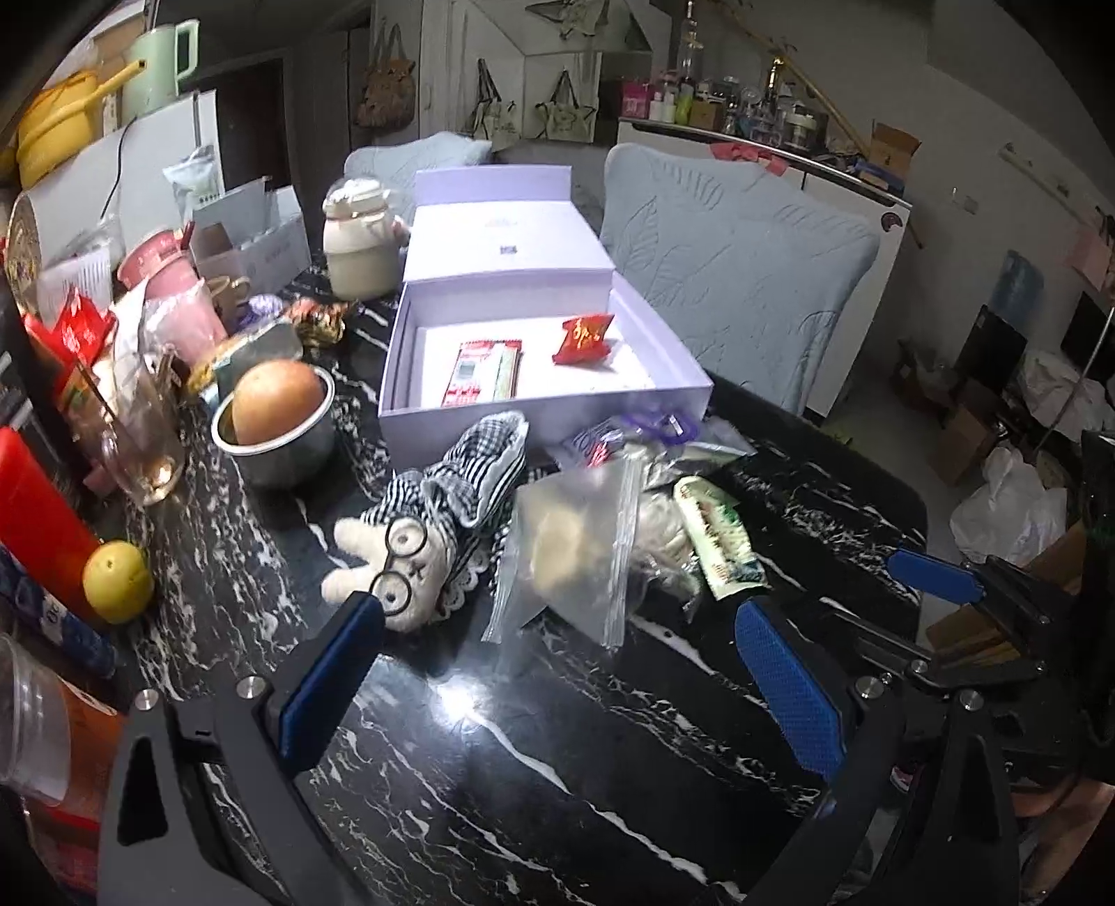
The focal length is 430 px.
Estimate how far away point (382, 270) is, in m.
0.46
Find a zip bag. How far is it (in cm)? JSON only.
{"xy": [572, 550], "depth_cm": 18.6}
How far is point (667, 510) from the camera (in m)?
0.25
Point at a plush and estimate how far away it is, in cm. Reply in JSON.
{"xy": [412, 557], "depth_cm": 17.5}
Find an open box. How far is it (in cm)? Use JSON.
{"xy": [536, 412], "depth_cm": 26.2}
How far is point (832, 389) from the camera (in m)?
1.43
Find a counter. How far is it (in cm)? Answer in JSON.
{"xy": [529, 780], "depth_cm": 15.9}
